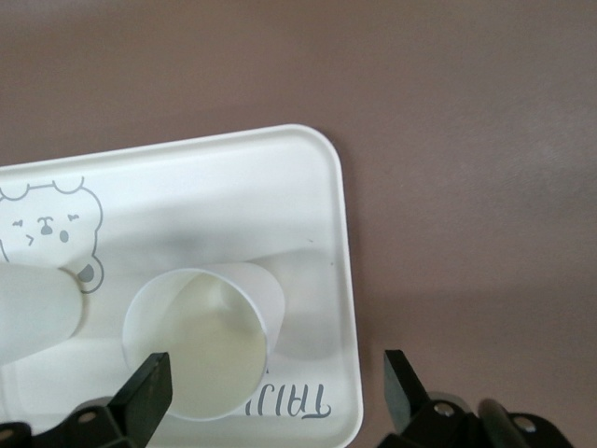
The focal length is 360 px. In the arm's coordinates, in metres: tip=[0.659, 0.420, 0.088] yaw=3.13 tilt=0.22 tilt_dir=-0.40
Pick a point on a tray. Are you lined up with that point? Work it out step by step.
Tray: pixel (256, 196)
Spot straight below the gripper: (309, 308)
Error right in the image ≈ -0.036 m
Error up in the image ≈ 0.077 m
Image right, in the arm's axes = (cos(yaw), sin(yaw)) = (cos(3.13), sin(3.13)) = (-1.000, 0.012)
Image up, in the arm's axes = (-sin(yaw), cos(yaw)) = (-0.012, -1.000)
Move = error right · image right + error up · image up = -0.036 · (-1.000, 0.012) + 0.077 · (-0.012, -1.000) = (0.035, -0.077) m
Goal = tip + move = (0.659, 0.420) + (0.035, -0.077) = (0.694, 0.343) m
Distance to move = √(0.035² + (-0.077)²) = 0.085 m
Lined up (within 0.02 m)? 0.085 ≥ 0.02, so no
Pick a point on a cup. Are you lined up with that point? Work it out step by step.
Cup: pixel (40, 298)
Spot straight below the gripper: (309, 308)
Error right in the image ≈ -0.184 m
Error up in the image ≈ 0.008 m
Image right, in the arm's axes = (cos(yaw), sin(yaw)) = (cos(3.13), sin(3.13)) = (-1.000, 0.012)
Image up, in the arm's axes = (-sin(yaw), cos(yaw)) = (-0.012, -1.000)
Move = error right · image right + error up · image up = -0.184 · (-1.000, 0.012) + 0.008 · (-0.012, -1.000) = (0.184, -0.010) m
Goal = tip + move = (0.659, 0.420) + (0.184, -0.010) = (0.843, 0.410) m
Distance to move = √(0.184² + (-0.010)²) = 0.184 m
Lined up (within 0.02 m)? 0.184 ≥ 0.02, so no
